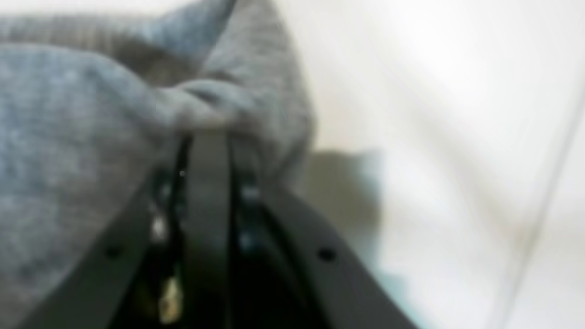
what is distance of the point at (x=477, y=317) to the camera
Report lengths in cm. approx. 14.5 centimetres
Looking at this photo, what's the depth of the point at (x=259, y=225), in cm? approx. 9.2 centimetres
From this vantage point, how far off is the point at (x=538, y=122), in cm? approx. 13.3 centimetres
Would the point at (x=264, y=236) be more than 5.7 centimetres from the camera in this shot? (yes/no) yes
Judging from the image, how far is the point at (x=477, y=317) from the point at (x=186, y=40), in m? approx. 0.107 metres
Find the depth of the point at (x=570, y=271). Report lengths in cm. approx. 14.0 centimetres
